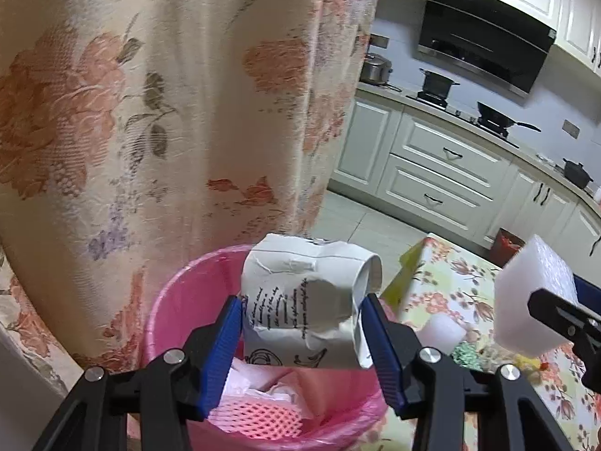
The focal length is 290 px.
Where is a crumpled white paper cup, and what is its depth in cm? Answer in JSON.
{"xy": [304, 298], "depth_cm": 10.9}
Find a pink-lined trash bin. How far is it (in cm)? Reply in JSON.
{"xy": [175, 298], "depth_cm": 27.4}
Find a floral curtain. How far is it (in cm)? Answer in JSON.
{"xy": [143, 90], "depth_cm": 17.1}
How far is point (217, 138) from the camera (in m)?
0.277
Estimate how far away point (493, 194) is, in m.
1.469
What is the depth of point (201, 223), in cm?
32.1
